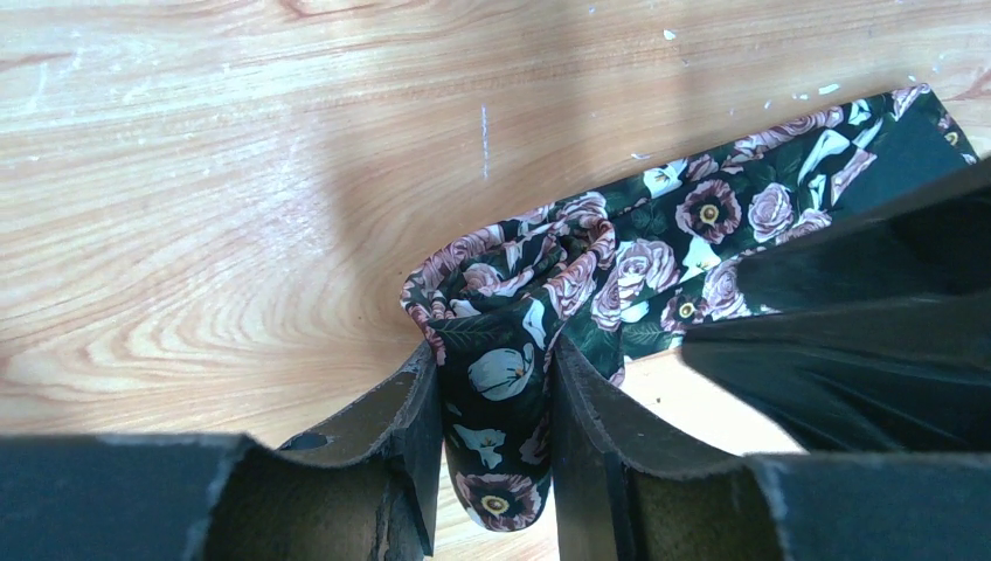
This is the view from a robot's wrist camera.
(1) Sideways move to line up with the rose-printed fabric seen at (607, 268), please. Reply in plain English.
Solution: Measured left/right from the fingertips, the rose-printed fabric seen at (607, 268) sits 3.2cm right.
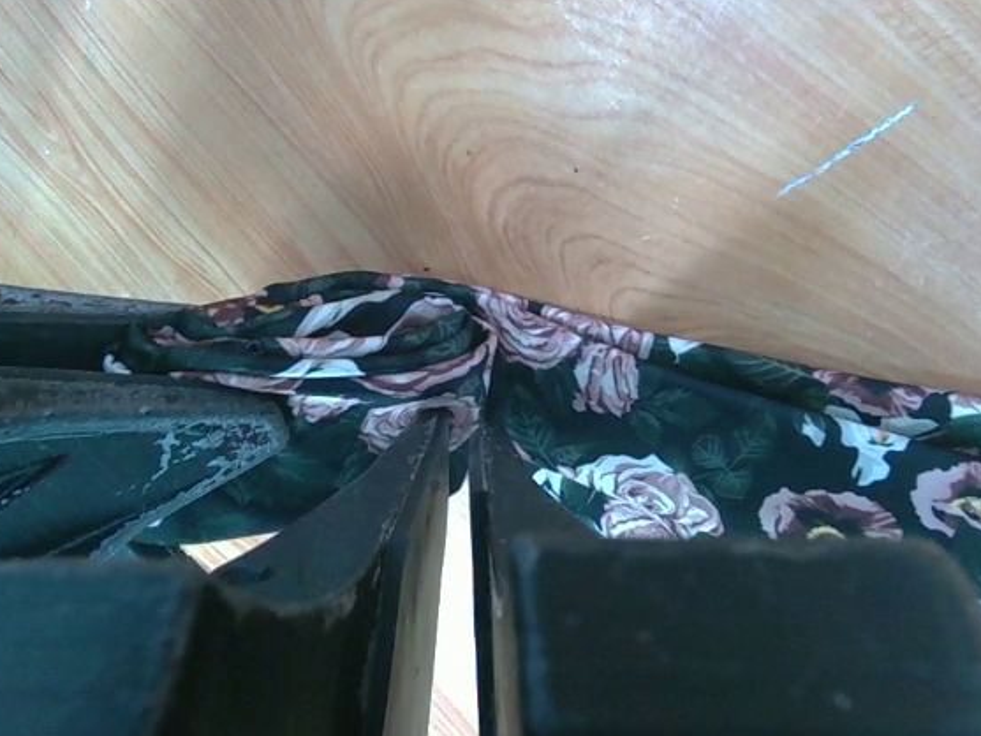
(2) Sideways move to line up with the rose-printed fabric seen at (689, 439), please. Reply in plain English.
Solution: Measured left/right from the fingertips, the rose-printed fabric seen at (689, 439) sits 4.3cm right.
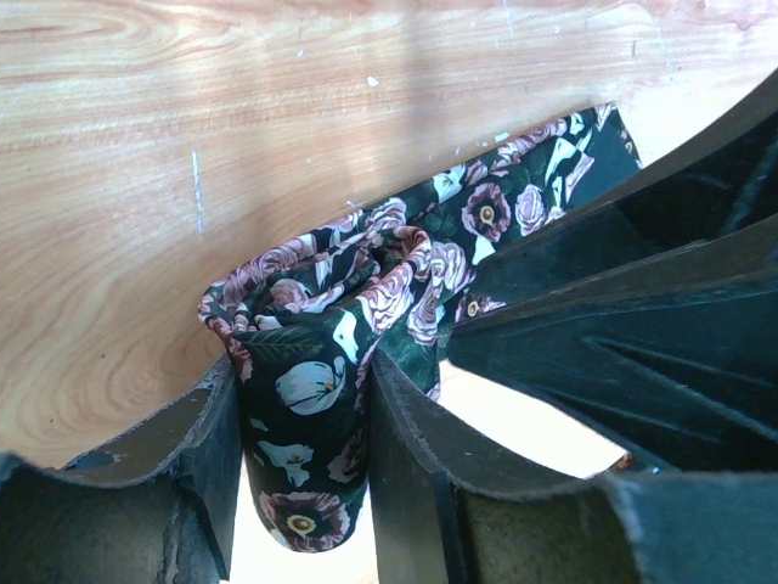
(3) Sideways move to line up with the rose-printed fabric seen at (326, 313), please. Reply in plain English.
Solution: Measured left/right from the fingertips, the rose-printed fabric seen at (326, 313) sits 0.5cm right.
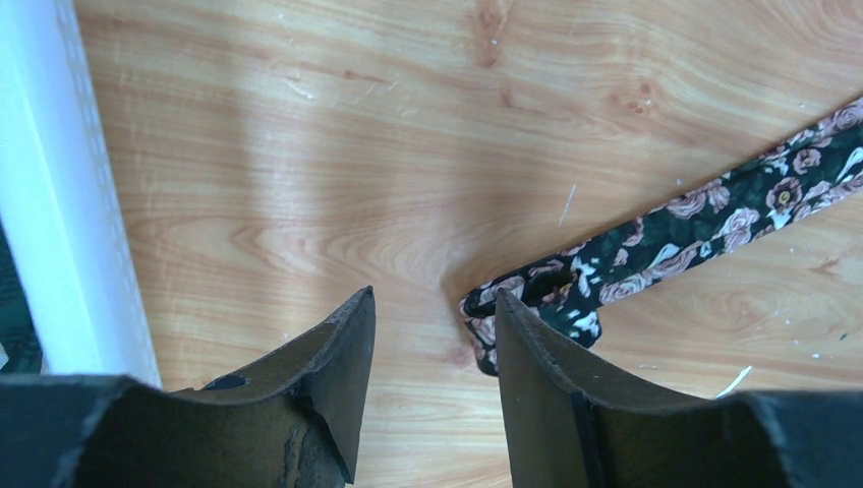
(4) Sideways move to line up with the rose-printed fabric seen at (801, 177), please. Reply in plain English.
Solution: Measured left/right from the fingertips, the rose-printed fabric seen at (801, 177) sits 21.3cm right.
